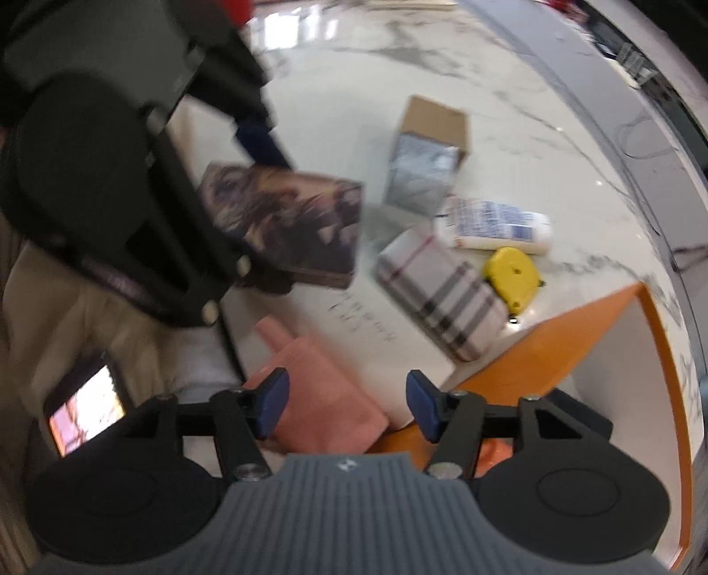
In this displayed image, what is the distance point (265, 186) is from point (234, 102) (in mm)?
48

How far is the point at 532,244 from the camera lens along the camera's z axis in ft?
0.845

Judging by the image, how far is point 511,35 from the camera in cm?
123.9

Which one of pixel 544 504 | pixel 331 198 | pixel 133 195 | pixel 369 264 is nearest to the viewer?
pixel 544 504

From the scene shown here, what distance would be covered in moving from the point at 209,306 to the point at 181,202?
0.034 meters

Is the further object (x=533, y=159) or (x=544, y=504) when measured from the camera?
(x=533, y=159)

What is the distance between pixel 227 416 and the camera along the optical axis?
0.082 m

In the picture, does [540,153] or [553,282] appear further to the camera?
[540,153]

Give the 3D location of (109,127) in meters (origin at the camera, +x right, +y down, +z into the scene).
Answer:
(-0.061, -0.044, 0.060)

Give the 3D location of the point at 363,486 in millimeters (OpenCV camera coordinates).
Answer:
(2, 31, 48)

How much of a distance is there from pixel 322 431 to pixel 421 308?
0.110 metres

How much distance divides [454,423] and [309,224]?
0.112 metres

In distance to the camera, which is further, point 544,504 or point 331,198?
point 331,198

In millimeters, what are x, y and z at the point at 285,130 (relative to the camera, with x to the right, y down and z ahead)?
(-59, -155, 276)

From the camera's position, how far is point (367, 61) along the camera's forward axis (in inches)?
12.95

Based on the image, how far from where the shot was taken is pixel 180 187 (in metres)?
0.086

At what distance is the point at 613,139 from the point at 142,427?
1808 mm

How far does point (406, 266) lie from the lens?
23.1 cm

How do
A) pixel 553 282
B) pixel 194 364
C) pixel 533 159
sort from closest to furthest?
pixel 194 364
pixel 553 282
pixel 533 159

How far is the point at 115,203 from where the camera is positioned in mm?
63

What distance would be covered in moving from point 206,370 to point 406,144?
0.221m

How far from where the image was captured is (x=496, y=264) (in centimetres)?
24.7

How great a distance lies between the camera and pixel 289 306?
20.3 centimetres
